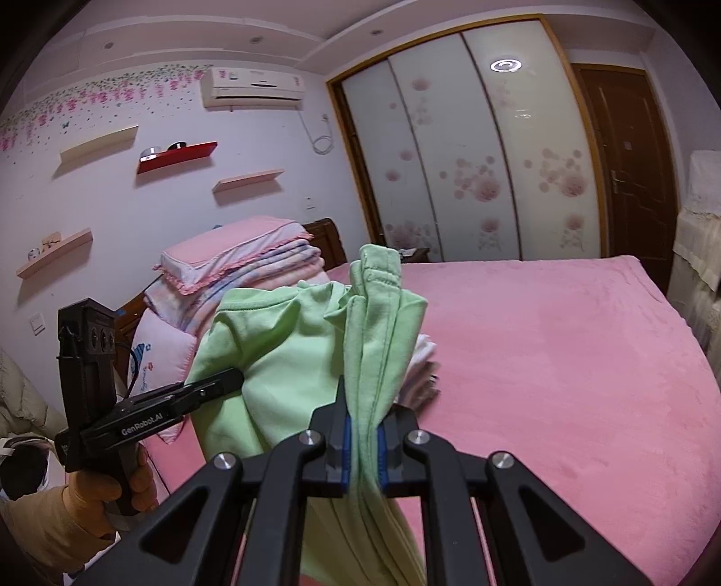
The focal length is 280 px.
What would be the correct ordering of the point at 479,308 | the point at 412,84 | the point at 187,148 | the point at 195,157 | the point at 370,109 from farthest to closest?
the point at 370,109 → the point at 412,84 → the point at 195,157 → the point at 187,148 → the point at 479,308

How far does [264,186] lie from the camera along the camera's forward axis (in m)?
1.702

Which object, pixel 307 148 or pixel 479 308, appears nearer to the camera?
pixel 479 308

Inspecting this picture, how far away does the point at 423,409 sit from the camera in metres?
0.612

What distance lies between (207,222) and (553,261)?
198.2 cm

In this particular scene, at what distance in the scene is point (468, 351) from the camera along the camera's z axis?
769mm

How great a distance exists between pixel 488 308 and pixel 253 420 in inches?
38.65

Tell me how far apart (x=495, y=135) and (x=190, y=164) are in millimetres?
2086

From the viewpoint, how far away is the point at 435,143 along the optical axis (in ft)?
6.153

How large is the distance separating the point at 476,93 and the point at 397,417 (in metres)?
2.316

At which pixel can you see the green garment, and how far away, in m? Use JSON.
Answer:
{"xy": [288, 360], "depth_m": 0.176}

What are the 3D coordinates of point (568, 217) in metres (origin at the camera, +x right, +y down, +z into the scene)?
(1.517, -0.684, 1.526)

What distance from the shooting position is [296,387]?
0.538 feet

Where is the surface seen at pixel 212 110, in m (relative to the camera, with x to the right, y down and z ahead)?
(-0.991, -1.329, 1.266)

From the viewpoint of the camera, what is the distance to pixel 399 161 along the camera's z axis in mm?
2150

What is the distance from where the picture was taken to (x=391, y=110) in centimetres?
193.1

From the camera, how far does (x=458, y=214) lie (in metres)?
2.074
